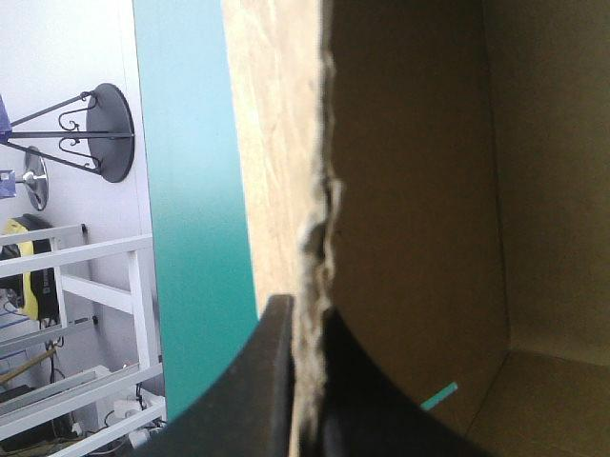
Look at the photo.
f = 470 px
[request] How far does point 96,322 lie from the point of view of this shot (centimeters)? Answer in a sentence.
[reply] The camera is 307.6cm from point 96,322.
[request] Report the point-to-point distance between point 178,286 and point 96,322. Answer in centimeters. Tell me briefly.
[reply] Roughly 285.8cm.
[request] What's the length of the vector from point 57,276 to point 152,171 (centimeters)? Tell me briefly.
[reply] Around 302.1cm.
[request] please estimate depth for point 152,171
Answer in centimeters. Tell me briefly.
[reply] Depth: 56.8cm.
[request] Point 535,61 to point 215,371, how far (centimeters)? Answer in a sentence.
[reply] I get 43.3cm.
